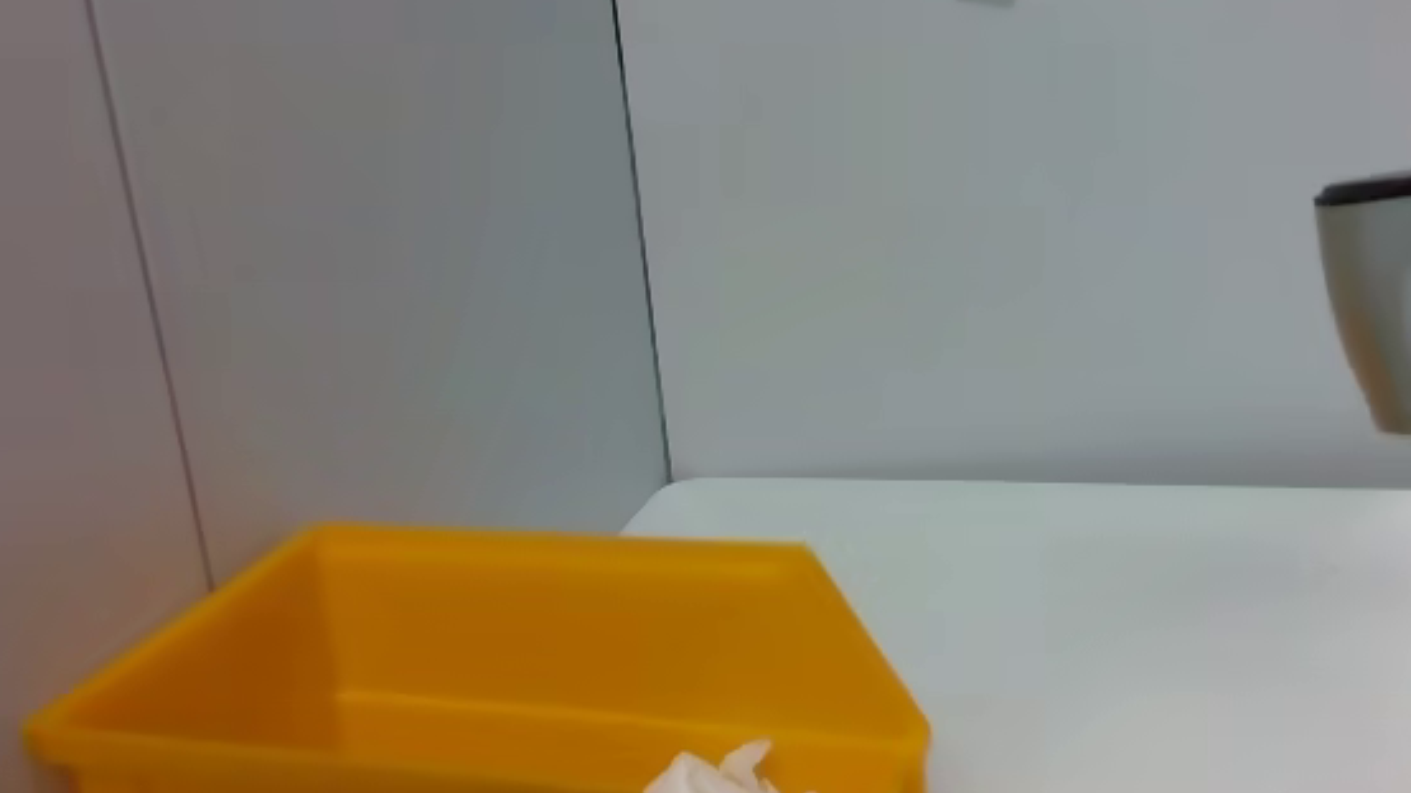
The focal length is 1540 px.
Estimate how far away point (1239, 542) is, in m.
0.728
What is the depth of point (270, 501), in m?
0.528
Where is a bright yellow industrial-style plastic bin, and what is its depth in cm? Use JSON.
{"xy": [446, 710], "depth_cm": 53.2}
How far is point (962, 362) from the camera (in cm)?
84.1
